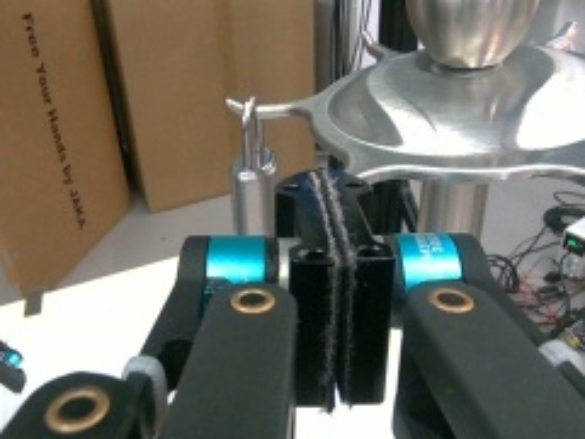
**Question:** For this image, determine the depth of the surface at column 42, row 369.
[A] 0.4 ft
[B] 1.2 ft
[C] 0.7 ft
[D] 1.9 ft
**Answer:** D

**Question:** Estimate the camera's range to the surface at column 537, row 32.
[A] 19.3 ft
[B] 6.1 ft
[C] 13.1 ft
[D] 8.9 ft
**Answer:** D

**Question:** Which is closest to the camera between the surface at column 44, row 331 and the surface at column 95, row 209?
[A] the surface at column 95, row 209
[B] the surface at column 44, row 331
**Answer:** B

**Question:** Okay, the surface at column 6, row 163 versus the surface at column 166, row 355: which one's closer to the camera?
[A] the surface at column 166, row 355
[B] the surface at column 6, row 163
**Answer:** A

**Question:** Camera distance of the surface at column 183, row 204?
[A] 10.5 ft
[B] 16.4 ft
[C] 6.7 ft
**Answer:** C

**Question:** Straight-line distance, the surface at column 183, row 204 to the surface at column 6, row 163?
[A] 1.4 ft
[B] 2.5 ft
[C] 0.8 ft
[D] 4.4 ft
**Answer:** B

